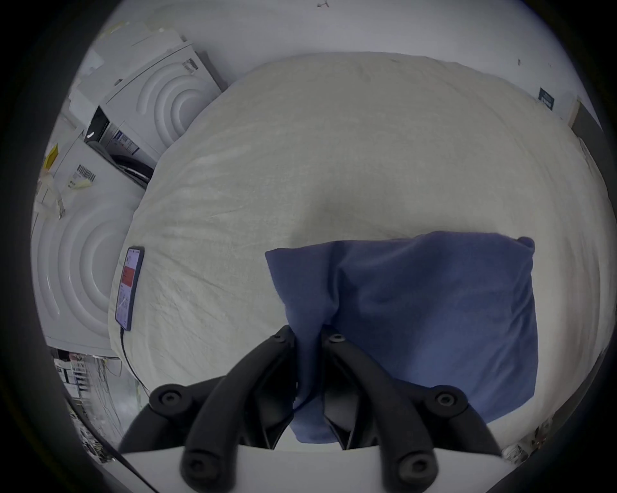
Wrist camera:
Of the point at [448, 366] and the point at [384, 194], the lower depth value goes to the point at [448, 366].
